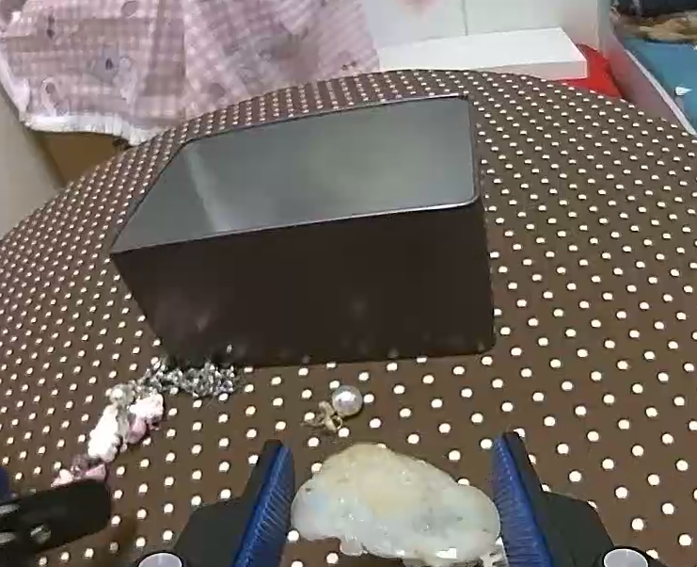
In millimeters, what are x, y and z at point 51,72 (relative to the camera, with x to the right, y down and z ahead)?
(-558, -399, 938)

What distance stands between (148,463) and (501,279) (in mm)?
172

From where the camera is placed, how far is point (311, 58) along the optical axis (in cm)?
122.5

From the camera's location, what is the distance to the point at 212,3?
2.868 feet

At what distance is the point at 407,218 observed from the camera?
187 millimetres

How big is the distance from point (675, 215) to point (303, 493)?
0.781ft

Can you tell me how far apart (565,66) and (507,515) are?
1.369m

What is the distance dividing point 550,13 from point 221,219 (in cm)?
156.9

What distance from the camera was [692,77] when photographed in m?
1.005

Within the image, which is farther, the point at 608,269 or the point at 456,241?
the point at 608,269

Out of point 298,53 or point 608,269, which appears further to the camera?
point 298,53

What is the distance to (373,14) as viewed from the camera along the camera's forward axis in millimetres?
1520

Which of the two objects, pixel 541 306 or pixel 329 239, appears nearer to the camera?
pixel 329 239

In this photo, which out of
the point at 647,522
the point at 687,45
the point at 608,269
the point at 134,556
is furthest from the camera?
the point at 687,45

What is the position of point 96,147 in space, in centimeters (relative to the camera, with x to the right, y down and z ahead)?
(-50.0, -27.2, 105.7)

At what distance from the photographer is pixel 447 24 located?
4.989 ft

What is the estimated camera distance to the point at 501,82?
0.423m

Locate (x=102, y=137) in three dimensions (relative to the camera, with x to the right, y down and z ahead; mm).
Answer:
(-478, -285, 1039)

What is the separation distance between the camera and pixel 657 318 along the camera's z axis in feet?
0.700

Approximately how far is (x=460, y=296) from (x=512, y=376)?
0.037 meters

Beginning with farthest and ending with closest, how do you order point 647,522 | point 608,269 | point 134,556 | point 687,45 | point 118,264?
point 687,45 → point 608,269 → point 118,264 → point 134,556 → point 647,522

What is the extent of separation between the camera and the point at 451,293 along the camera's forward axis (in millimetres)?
206
